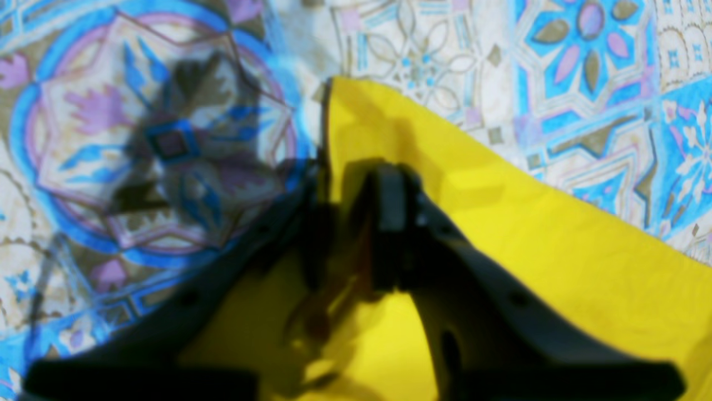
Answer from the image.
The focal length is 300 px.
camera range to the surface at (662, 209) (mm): 159
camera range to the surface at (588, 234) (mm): 152
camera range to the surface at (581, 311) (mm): 163
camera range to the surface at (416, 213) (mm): 90
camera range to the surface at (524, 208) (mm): 130
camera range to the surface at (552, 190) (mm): 138
